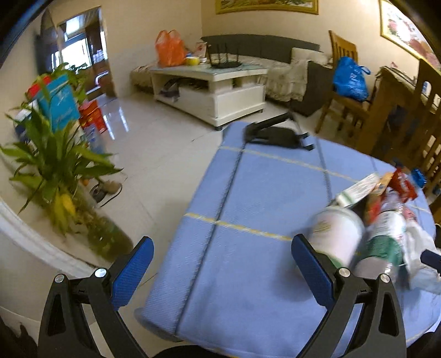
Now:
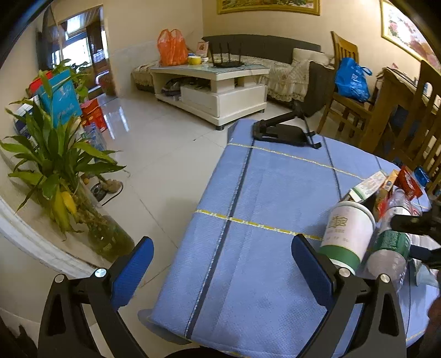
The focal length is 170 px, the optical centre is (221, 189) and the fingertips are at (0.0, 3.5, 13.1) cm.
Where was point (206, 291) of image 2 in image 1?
[192, 291]
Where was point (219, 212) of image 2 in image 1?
[207, 216]
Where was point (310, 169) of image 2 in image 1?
[300, 171]
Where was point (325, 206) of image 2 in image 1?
[314, 210]
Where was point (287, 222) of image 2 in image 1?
[274, 225]
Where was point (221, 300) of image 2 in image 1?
[206, 300]
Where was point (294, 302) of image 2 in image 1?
[276, 304]
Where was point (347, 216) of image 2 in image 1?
[331, 222]
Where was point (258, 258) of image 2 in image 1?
[243, 261]
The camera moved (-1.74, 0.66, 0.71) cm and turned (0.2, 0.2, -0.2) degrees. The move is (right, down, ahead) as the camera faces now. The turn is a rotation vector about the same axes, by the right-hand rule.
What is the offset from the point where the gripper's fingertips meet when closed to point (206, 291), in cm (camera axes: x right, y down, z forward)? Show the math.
Same point in image 1: (192, 291)
Lens distortion: too large to triangulate
Estimated depth ≈ 15.2 cm
Right of the camera ≈ -1.6 cm
Down from the camera ≈ 10.5 cm
From the fingertips = (right, down, depth) - fingertips = (-1.6, 10.5, 15.2) - (0.0, 3.5, 13.1) = (-1.6, 7.0, 2.1) cm
Would the fingertips close on that exact spot? no
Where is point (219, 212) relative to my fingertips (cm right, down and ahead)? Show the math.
Same point in image 1: (207, 216)
Lens distortion: small
With the camera's turn undone = (207, 216) rotated by (-0.2, -0.2, 0.2) degrees = (206, 217)
Disparity in x = 206 - 219 = -13 px
Pixels from centre = 206 - 221 = -15 px
Depth = (focal length * move right - pixels from centre * move ahead) / disparity = (170 * (-1.74) - (-15) * 0.71) / (-13) = (-295.8 - (-10.65)) / (-13) = -285.15 / (-13) = 21.9 cm
Right of the camera = (x - centre x) * depth / focal length = (219 - 221) * 21.9 / 170 = -0.3 cm
Down from the camera = (y - centre y) * depth / focal length = (212 - 189) * 21.9 / 170 = 3.0 cm
From the fingertips = (right, down, depth) - fingertips = (-0.3, 3.0, 21.9) - (0.0, 3.5, 13.1) = (-0.3, -0.5, 8.8) cm
Would the fingertips close on that exact spot? no
